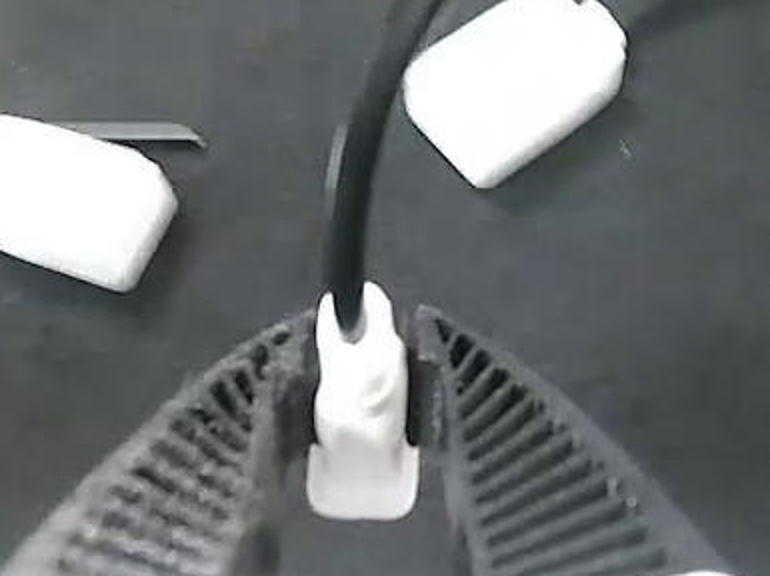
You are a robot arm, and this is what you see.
Suppose the rounded white socket block seen at (515, 85) and the white plug swapped positions. From the camera's view, which side of the rounded white socket block seen at (515, 85) would the white plug sit on, right or left? -> Right.
From the camera's view, does putting your hand on the left side of the rounded white socket block seen at (515, 85) and pushing move the rounded white socket block seen at (515, 85) toward the white plug? -> No.
To crop the white plug out of the photo while keeping the rounded white socket block seen at (515, 85), which edge should you trim from: bottom or top? -> Bottom.
